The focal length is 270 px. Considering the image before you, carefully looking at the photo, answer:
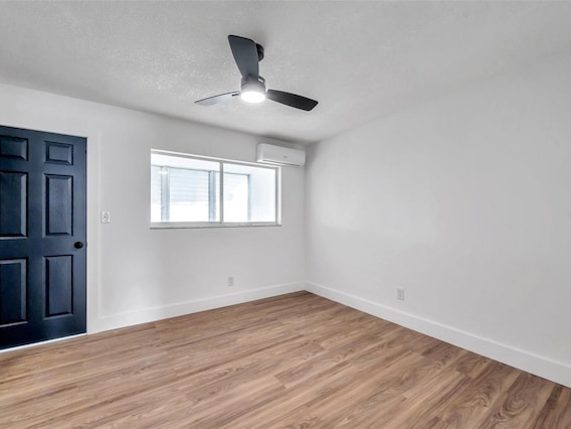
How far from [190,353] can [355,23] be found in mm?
2874

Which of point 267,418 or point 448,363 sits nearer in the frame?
point 267,418

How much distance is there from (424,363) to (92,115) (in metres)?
3.99

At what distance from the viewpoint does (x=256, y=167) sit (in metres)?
4.22

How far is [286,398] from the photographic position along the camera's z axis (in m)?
1.85

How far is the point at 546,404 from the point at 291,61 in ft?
9.83

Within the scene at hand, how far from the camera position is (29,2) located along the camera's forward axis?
1.54 m

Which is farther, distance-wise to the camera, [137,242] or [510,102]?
[137,242]

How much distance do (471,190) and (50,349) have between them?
4181 mm

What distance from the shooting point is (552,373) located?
2.07 m

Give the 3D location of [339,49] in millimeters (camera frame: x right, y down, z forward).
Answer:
(392, -1204, 1984)

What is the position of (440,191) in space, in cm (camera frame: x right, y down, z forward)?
(158, -23, 277)

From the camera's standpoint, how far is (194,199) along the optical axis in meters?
3.60

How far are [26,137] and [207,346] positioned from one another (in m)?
2.63

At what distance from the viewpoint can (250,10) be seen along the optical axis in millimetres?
1596

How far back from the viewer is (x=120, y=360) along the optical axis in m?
2.32

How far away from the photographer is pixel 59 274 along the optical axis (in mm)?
2686

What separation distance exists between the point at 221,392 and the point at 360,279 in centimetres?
226

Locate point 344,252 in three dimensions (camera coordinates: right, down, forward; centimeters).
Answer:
(83, 53, 384)

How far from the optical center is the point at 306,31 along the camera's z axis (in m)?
1.79

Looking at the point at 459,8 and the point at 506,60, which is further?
the point at 506,60

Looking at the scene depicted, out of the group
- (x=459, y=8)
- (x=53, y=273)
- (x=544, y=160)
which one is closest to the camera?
(x=459, y=8)

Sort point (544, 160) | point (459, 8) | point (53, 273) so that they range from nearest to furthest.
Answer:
point (459, 8), point (544, 160), point (53, 273)
